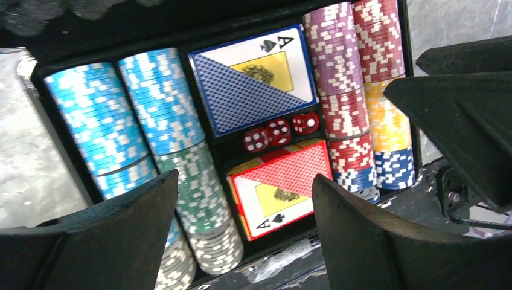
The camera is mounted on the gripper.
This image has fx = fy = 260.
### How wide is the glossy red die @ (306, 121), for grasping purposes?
2.3 centimetres.

